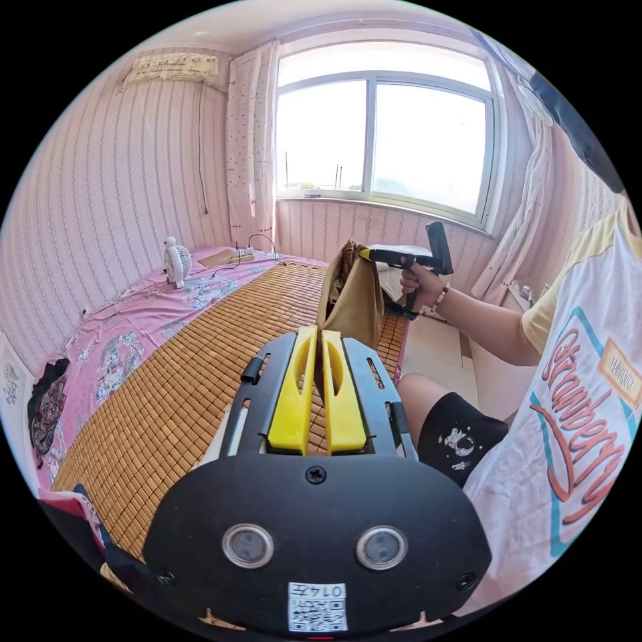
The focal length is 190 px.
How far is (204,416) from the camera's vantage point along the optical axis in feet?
1.35

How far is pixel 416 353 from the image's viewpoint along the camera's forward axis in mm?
1260

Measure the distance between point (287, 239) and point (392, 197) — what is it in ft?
3.48

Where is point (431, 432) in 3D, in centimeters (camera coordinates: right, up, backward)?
(23.6, -23.1, -34.1)

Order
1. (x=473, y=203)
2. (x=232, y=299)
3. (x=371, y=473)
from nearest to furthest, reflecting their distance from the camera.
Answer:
1. (x=371, y=473)
2. (x=232, y=299)
3. (x=473, y=203)

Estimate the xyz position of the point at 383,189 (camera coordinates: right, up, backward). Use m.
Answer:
(0.500, 1.165, -1.298)

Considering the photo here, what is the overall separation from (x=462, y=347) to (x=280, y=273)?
148.4 centimetres

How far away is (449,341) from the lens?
1.35 meters

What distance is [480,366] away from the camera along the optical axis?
101.4cm

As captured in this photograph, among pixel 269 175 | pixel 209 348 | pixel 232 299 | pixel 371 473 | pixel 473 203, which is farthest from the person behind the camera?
pixel 269 175

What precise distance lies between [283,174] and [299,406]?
2151 millimetres

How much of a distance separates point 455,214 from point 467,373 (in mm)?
1240

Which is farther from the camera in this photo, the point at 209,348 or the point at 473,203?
the point at 473,203

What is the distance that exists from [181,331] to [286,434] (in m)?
0.84

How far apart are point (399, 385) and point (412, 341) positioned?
96.9cm

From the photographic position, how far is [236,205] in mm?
1671

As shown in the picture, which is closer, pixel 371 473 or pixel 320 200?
pixel 371 473

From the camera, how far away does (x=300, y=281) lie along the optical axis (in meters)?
0.98

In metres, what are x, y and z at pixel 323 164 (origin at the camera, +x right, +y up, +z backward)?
(-0.009, 1.472, -1.331)

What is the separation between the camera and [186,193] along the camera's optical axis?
3.985 ft

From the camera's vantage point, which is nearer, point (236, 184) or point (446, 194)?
point (446, 194)

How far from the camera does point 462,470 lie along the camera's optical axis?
9.19 inches

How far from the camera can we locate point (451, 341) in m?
1.35
